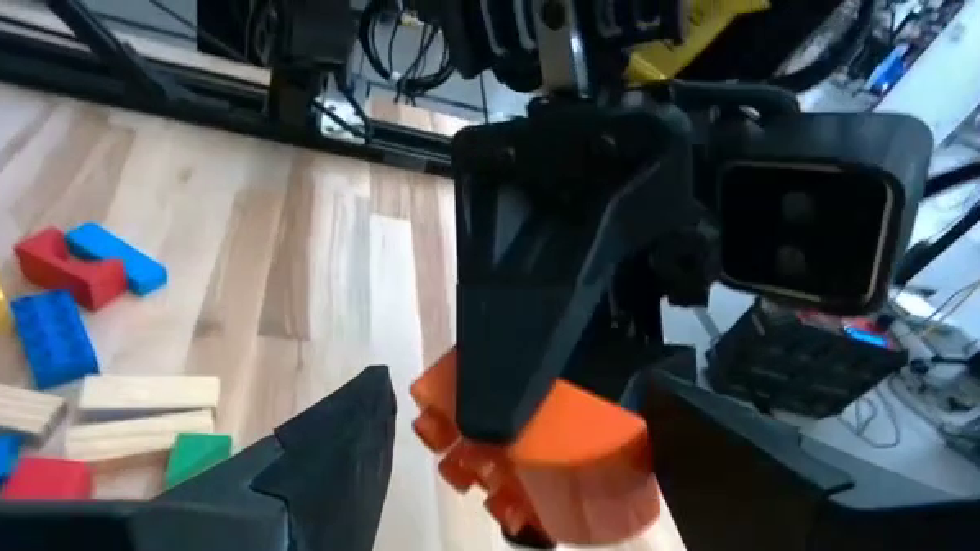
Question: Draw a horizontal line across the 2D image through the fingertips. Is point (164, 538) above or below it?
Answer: below

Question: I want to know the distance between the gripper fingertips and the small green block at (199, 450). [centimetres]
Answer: 26.3

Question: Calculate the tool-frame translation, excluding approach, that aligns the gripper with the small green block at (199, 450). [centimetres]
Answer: left 16.6 and down 13.0

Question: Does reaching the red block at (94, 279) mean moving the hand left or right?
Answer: left

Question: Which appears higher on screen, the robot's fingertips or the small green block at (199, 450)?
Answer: the robot's fingertips

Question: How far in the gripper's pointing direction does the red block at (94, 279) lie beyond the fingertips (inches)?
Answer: 9.6

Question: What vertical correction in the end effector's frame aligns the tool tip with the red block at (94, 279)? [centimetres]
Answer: down 5.8

